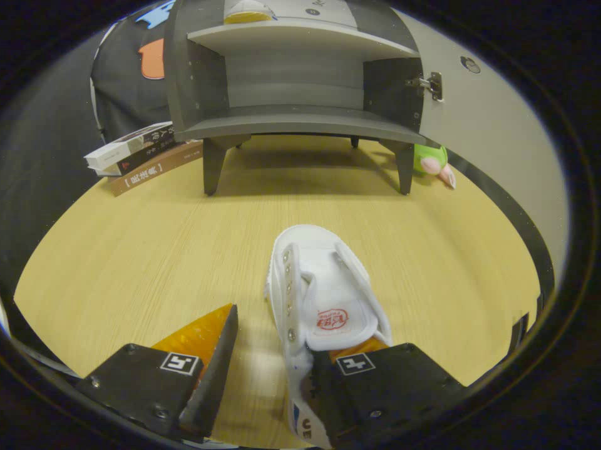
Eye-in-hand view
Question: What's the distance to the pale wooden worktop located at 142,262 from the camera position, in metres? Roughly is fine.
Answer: 0.19 m.

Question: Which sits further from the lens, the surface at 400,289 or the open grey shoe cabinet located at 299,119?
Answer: The open grey shoe cabinet located at 299,119.

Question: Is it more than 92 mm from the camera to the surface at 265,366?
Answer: Yes.

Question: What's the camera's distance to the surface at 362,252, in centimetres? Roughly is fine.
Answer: 23 cm.

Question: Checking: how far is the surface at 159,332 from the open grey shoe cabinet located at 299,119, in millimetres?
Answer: 310 mm.

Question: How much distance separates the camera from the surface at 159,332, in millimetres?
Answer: 124 mm.

